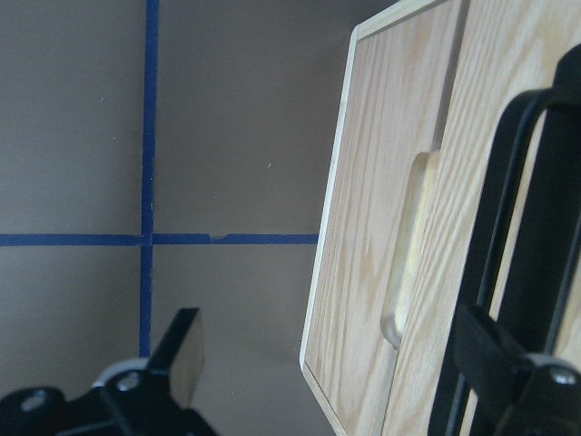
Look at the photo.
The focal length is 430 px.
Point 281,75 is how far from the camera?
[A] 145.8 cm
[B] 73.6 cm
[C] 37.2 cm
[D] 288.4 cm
C
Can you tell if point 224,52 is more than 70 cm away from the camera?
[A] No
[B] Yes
A
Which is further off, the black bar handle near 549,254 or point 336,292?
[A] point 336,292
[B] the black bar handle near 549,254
A
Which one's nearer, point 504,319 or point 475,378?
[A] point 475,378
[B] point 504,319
A
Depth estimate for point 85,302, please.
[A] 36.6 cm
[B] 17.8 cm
A
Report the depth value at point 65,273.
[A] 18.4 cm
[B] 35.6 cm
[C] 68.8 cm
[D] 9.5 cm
B
